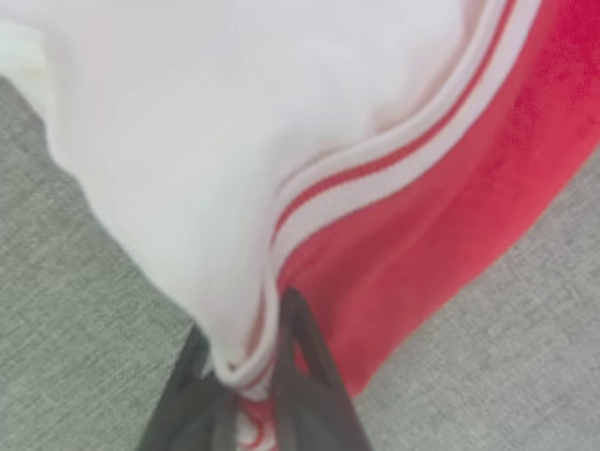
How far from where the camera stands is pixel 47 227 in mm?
119

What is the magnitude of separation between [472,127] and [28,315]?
0.358 feet

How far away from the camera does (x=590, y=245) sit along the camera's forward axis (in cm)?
13.6

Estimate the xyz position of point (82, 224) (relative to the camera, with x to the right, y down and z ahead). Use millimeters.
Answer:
(-49, 0, 120)

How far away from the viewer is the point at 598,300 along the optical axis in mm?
139

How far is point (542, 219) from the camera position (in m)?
0.132

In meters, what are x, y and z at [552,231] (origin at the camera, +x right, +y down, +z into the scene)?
(0.062, 0.002, 0.133)

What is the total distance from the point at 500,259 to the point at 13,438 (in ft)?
0.424

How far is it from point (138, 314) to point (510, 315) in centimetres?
9.3

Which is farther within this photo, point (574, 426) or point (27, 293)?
point (574, 426)

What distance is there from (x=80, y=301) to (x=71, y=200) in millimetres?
24

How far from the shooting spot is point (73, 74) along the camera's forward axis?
0.352 ft

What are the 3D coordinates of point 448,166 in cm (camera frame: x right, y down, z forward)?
(3.3, -1.3, 11.9)

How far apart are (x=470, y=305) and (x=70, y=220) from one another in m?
0.099

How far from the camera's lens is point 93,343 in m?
0.125

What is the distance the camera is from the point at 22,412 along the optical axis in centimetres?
12.6

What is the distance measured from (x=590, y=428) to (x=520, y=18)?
11.4 cm

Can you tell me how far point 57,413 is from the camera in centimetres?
12.7

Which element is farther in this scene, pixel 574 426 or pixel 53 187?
pixel 574 426

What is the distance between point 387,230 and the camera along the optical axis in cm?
11.9
